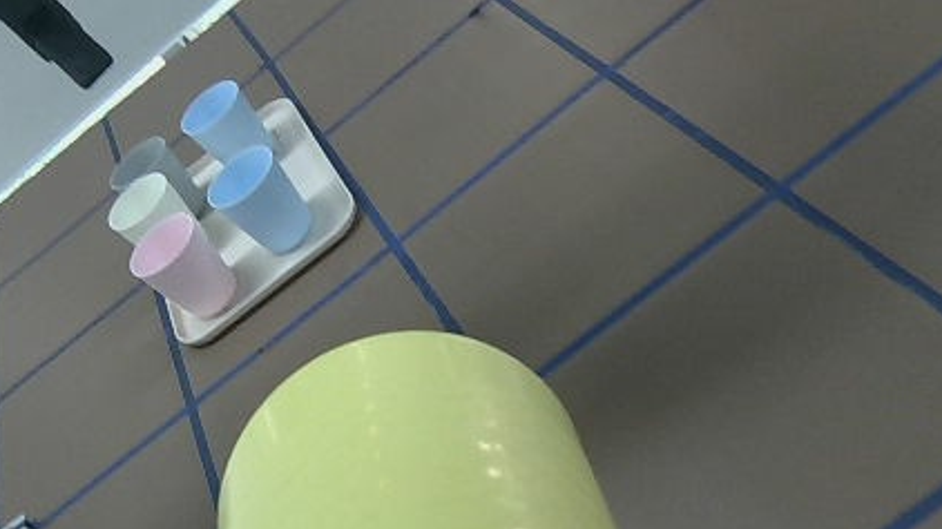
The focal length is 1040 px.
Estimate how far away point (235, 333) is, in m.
0.985
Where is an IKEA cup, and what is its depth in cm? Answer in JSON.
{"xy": [253, 190], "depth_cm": 96.3}
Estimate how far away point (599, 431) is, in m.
0.680
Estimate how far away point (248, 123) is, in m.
1.135
